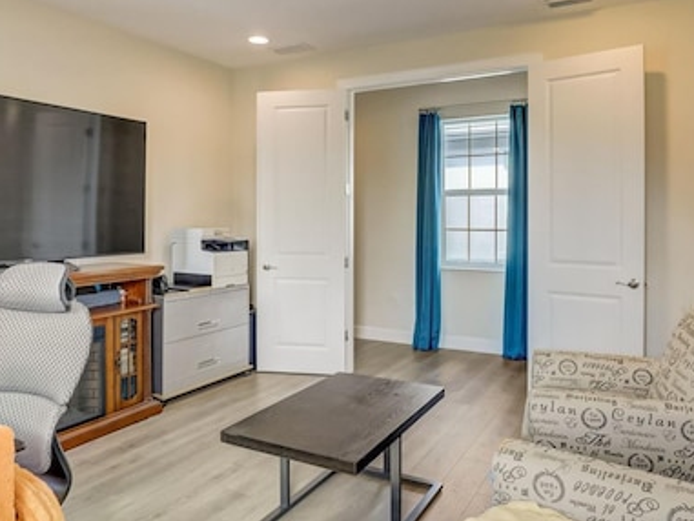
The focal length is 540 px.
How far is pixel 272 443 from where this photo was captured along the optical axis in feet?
6.30

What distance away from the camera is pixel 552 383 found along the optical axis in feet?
7.68

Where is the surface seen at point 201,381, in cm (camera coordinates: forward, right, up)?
(396, -102, -84)

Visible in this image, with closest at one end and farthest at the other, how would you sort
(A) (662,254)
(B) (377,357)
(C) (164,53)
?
(A) (662,254) → (C) (164,53) → (B) (377,357)

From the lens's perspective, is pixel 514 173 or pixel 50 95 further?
pixel 514 173

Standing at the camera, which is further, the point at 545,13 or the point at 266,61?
the point at 266,61

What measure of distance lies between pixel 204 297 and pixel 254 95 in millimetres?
1847

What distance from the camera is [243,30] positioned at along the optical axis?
12.1ft

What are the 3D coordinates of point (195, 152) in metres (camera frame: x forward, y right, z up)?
(4.41, -1.23, 0.90)

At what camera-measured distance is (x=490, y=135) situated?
16.1 feet

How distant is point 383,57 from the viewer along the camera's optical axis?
13.1ft

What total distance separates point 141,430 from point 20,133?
180cm

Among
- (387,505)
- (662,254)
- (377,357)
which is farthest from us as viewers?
(377,357)

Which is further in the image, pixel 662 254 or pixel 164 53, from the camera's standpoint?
pixel 164 53

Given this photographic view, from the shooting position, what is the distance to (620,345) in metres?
3.13

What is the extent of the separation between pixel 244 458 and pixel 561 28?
10.4ft

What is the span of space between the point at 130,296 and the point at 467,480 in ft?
7.40

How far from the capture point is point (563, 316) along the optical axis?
329 centimetres

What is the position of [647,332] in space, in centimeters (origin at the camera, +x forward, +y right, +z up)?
(328, 183, -43)

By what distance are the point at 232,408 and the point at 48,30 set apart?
8.57 feet

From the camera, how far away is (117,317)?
334 centimetres

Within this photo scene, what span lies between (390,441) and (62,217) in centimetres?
242

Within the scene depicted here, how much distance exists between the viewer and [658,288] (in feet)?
10.6
